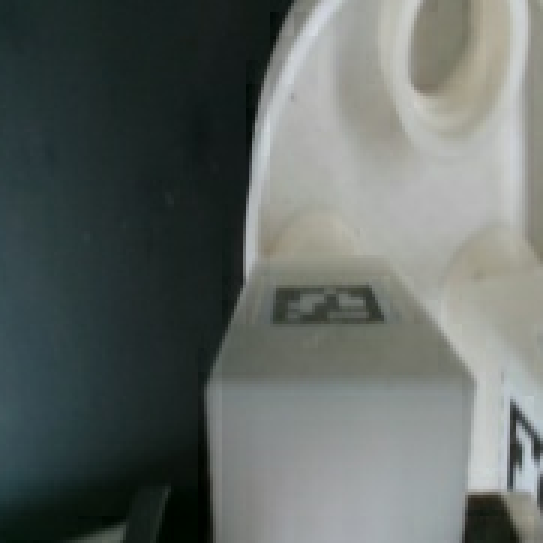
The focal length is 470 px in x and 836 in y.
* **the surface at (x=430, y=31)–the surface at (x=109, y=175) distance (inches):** 3.9
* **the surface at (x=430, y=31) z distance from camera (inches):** 5.2
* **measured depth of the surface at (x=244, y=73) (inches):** 5.6
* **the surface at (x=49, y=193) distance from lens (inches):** 6.0
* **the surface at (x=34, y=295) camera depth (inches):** 6.3
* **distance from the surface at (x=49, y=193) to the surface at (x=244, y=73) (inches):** 2.5
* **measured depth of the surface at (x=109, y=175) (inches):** 5.9
